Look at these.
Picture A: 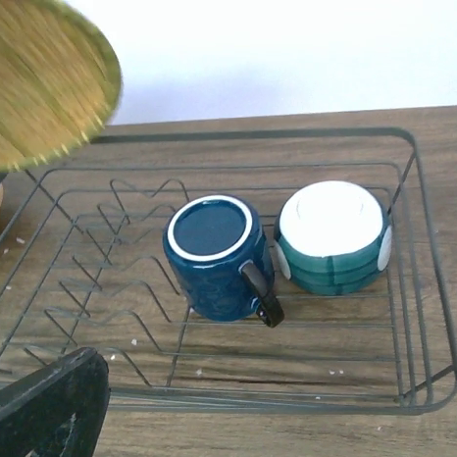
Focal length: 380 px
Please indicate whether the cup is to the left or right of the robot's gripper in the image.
right
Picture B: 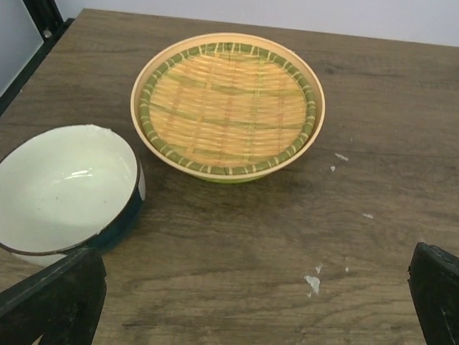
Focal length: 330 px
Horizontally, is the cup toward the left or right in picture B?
left
